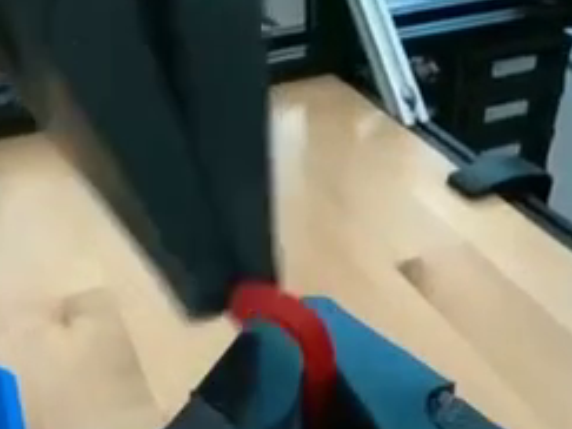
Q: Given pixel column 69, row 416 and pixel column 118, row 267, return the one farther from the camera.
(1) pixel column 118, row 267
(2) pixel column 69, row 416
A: 1
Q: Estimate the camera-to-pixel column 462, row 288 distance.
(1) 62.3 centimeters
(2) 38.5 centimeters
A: 2
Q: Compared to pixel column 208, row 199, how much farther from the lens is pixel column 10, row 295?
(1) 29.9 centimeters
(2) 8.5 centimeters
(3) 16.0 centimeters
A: 1
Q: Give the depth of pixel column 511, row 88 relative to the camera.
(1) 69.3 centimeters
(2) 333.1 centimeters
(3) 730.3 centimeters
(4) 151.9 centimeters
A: 1
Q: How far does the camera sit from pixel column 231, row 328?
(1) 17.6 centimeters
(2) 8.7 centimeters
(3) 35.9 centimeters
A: 3
